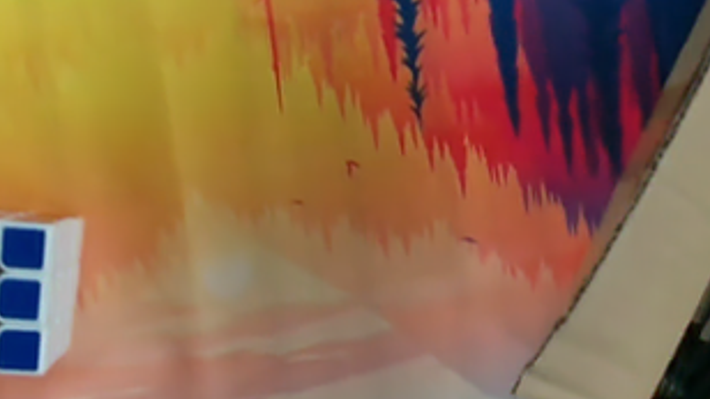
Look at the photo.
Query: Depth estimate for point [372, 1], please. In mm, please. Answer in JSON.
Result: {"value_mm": 441}
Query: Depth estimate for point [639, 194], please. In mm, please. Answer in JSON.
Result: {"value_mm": 283}
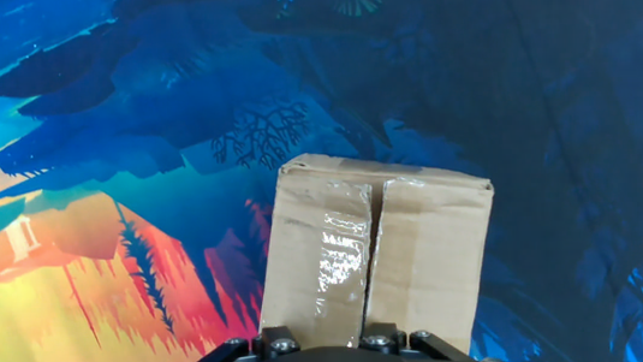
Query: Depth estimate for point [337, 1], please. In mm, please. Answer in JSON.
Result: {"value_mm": 407}
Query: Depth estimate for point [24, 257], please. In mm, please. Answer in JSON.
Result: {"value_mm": 429}
